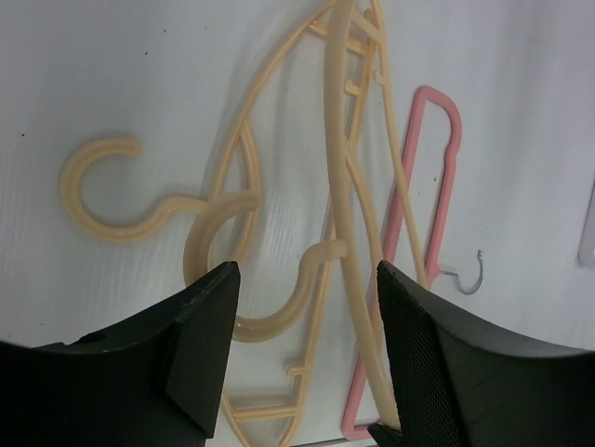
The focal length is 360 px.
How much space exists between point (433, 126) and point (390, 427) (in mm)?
272

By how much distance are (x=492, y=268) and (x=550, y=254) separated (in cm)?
12.6

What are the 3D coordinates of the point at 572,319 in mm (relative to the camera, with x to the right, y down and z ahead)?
(397, 140, 528)

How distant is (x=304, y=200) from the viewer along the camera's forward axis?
0.296 m

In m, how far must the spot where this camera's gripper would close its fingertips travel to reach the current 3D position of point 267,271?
0.141

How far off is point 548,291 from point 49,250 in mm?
564

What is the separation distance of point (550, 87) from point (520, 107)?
69 mm

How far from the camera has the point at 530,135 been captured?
0.436 meters

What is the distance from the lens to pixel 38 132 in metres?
0.209

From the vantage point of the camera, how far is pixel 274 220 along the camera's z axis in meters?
0.285

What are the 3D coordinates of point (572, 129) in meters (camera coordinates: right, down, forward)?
(0.360, -0.126, 0.479)

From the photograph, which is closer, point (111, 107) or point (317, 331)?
point (111, 107)

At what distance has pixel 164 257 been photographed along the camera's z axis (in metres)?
0.248

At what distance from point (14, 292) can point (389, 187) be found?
0.950ft

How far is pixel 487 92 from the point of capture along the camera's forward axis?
39.1cm

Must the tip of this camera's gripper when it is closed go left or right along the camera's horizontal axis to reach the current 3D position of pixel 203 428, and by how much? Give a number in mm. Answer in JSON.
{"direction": "left", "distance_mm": 29}

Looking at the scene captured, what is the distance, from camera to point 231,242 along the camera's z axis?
0.882 feet

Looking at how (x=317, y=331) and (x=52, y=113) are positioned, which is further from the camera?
(x=317, y=331)

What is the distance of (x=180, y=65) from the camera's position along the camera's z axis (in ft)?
0.793

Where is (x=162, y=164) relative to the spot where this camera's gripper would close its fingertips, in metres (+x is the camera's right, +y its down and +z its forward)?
(-0.095, -0.059, 0.093)

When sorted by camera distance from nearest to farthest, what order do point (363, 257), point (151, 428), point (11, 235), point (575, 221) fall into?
point (151, 428), point (11, 235), point (363, 257), point (575, 221)

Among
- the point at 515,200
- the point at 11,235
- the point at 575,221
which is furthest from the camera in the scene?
the point at 575,221

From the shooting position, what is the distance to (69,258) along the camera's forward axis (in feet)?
0.728

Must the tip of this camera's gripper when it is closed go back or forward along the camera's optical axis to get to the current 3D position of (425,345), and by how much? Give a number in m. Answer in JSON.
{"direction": "back", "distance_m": 0.062}

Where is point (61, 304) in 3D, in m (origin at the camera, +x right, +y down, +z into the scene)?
(-0.149, 0.050, 0.222)

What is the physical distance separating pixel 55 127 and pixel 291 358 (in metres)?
0.237

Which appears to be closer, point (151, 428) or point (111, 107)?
point (151, 428)
